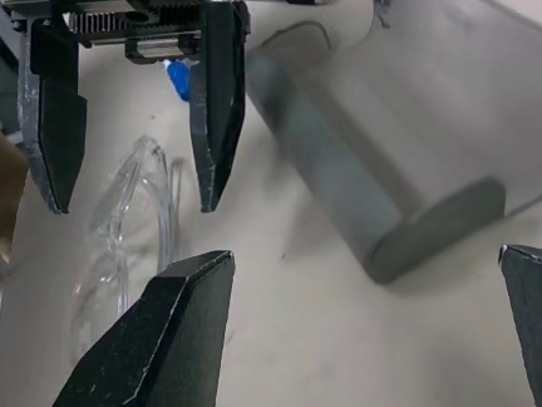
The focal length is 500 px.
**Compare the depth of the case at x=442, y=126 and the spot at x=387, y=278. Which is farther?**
The case at x=442, y=126

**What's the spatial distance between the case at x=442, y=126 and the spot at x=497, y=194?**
Approximately 5.8cm

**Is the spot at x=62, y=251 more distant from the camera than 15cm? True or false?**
True

